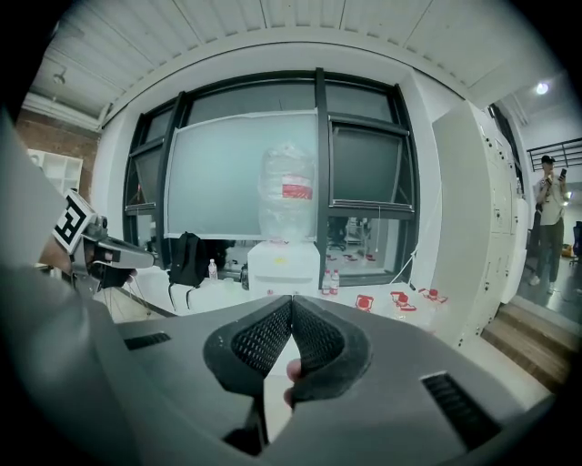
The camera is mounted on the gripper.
At what distance from the camera does the spot at pixel (331,217) appear? [centimetres] -> About 113.0 cm
What's the distance from my viewpoint to the dispenser at (282,269)? [centimetres] -> About 54.8 cm
How much greater is the camera distance to the spot at pixel (265,122) than to the spot at pixel (302,280)? [centimetres] -> About 56.7 cm
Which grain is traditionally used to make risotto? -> Rice
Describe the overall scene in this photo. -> This is a wide fisheye view of a white indoor room with large dark-framed windows. A water dispenser with a big bottle on top stands in front of the windows, with other items placed around it. A person stands off to the right near some wooden steps, and the gripper fills the foreground.
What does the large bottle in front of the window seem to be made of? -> It seems to be made of clear plastic.
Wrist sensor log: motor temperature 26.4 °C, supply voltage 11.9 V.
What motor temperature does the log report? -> 26.4 °C
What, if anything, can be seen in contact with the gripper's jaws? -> A white strip-like object and a person's fingertips appear at the gripper's jaws.
Which is at a greater distance from the camera, the spot at pixel (272,181) or the spot at pixel (205,280)? -> The spot at pixel (205,280)
